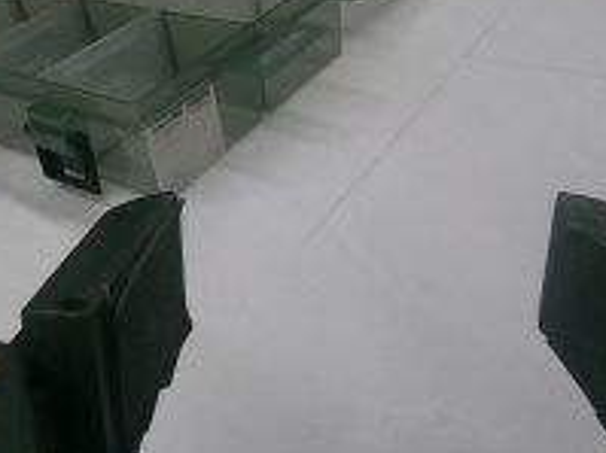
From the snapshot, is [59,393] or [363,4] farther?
[363,4]

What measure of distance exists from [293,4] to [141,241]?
7.75 inches

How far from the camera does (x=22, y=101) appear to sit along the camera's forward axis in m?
0.235

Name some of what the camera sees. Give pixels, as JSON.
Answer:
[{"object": "smoky clear organizer box", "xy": [263, 56]}]

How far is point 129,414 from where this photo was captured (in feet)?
0.249

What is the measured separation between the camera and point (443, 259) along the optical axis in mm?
198

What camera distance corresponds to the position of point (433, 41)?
305mm

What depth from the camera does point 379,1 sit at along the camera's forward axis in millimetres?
345

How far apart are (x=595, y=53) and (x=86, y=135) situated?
21.0cm

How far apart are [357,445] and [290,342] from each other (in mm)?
37

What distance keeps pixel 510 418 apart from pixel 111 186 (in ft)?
0.528

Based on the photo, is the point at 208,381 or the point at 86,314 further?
the point at 208,381

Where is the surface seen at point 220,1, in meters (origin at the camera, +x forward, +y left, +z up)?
(0.295, 0.037, 0.101)

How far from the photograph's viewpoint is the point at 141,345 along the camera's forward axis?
8.0 cm

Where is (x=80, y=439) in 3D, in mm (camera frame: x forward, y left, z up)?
(72, 24, -23)

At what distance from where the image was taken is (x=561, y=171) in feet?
0.730

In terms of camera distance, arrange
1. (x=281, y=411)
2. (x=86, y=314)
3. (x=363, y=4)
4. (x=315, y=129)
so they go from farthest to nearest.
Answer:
1. (x=363, y=4)
2. (x=315, y=129)
3. (x=281, y=411)
4. (x=86, y=314)

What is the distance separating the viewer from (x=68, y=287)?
2.87 inches
